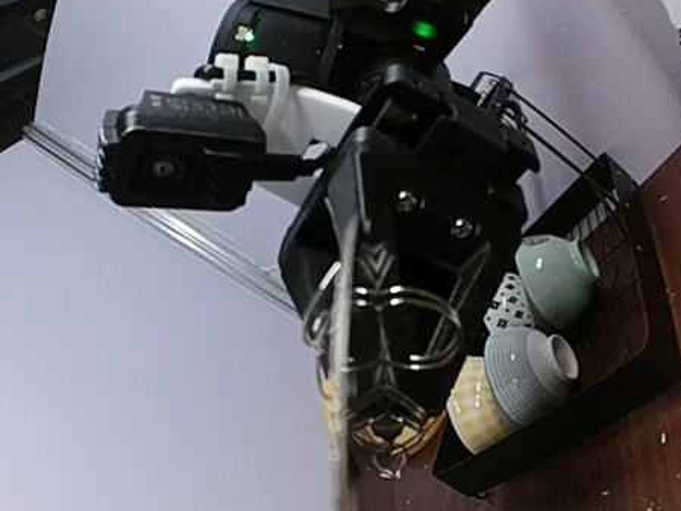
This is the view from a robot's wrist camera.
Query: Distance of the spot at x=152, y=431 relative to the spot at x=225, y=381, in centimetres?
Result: approx 15.3 centimetres
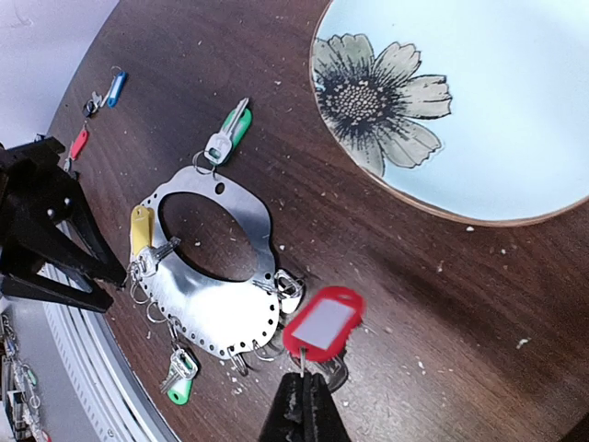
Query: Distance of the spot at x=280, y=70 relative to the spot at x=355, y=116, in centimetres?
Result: approx 8.3 centimetres
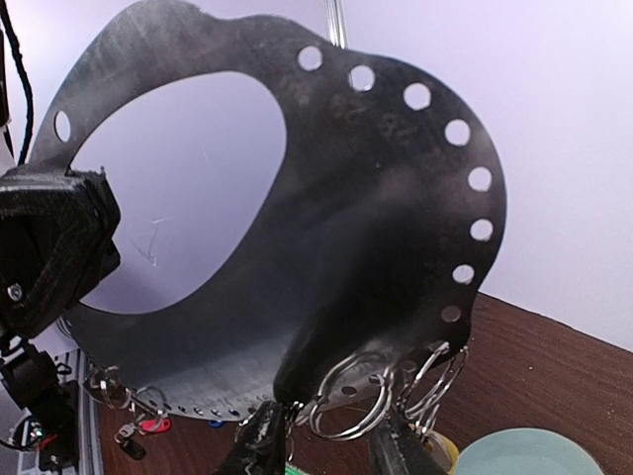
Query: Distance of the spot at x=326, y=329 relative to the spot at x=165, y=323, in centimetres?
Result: approx 5.1 centimetres
